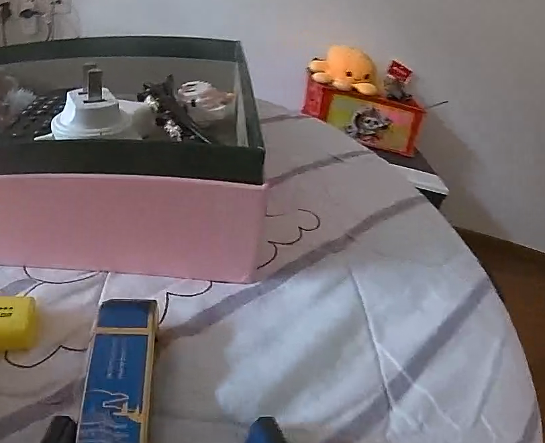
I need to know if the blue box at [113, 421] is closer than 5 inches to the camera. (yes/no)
Yes
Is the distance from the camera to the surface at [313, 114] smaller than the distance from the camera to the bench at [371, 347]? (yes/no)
No
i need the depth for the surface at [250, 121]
Approximately 7 inches
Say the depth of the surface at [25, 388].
Approximately 4 inches
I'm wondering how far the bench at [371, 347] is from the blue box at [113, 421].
Approximately 4 inches
